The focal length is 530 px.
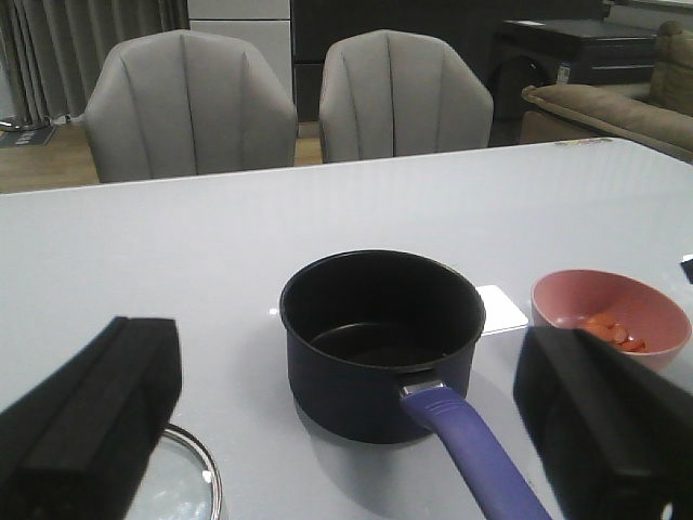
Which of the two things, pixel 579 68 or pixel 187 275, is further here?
pixel 579 68

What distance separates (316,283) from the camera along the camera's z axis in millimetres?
501

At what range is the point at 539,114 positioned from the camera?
190.4cm

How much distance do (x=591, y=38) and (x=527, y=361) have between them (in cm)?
216.9

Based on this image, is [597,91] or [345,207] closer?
[345,207]

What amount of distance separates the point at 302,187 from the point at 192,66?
0.649 meters

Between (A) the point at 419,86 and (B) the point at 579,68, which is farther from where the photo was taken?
(B) the point at 579,68

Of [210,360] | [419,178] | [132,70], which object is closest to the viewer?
[210,360]

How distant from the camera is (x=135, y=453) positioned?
0.085 m

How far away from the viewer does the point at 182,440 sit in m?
0.412

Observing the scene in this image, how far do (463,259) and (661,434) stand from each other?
24.24 inches

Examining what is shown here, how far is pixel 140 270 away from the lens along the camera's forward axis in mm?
647

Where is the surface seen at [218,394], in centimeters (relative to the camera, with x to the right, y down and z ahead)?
(-11.3, 13.9, 46.6)

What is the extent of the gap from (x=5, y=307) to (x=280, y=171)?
48.6cm

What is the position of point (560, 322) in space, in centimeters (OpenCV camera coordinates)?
(21.4, 8.7, 53.8)

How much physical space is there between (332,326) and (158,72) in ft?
3.332

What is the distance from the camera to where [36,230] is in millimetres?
731

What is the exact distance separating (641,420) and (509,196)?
81.9 centimetres

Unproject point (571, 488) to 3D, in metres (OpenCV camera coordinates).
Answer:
(0.035, 0.039, 0.084)

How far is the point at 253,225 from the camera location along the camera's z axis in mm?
758

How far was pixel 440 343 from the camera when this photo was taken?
1.652 feet

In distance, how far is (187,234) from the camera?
0.731m

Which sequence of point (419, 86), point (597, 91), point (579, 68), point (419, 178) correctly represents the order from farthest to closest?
1. point (579, 68)
2. point (597, 91)
3. point (419, 86)
4. point (419, 178)
